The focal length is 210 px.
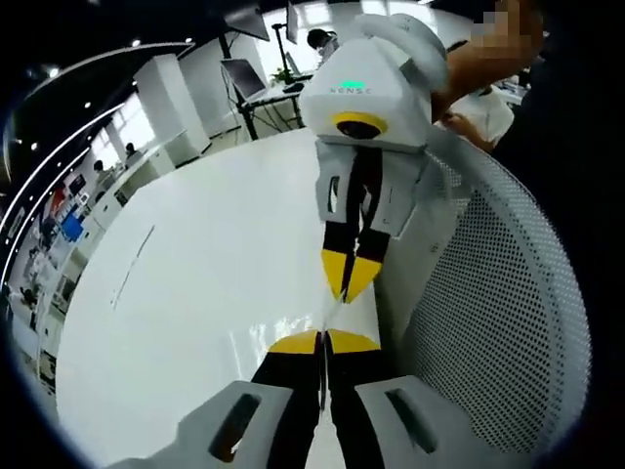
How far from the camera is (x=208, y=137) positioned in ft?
12.948

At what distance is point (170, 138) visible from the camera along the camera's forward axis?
288.2 cm

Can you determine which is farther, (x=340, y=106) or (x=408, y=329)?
(x=408, y=329)

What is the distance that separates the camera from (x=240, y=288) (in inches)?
11.04

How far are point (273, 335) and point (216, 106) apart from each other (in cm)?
495.4

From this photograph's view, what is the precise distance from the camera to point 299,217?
360mm

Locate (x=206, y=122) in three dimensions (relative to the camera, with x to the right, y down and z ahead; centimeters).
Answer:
(-255.4, -257.1, 372.2)

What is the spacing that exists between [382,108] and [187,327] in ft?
1.127

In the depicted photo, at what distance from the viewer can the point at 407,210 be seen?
0.137 metres

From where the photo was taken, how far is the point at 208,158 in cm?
75.2

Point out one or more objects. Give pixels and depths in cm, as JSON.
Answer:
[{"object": "white table", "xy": [196, 293], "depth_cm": 28.7}]

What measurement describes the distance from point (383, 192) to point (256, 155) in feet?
1.894

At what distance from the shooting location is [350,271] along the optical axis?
6.65 inches

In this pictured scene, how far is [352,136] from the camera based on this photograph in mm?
98

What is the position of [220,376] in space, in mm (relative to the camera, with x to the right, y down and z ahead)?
(-122, 176, 192)

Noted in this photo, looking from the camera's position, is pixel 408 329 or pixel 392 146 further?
pixel 408 329

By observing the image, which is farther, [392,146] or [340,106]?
[392,146]

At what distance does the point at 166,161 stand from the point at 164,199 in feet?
8.725
